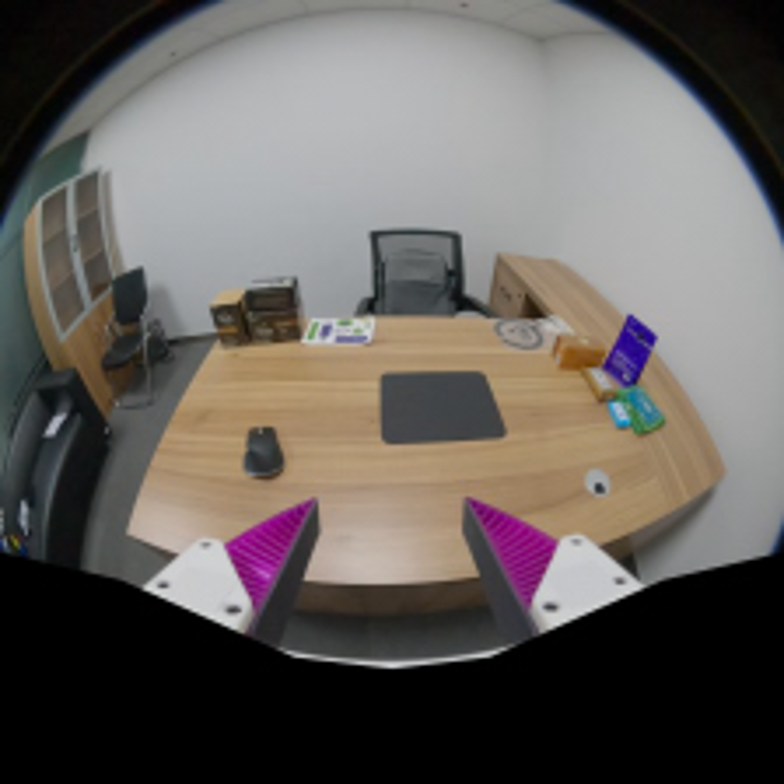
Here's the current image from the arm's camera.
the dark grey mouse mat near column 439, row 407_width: 24.6 cm
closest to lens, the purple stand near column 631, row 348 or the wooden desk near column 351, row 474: the wooden desk
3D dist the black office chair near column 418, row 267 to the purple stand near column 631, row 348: 88.6 cm
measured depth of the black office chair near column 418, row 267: 121.3 cm
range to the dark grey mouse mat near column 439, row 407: 64.9 cm
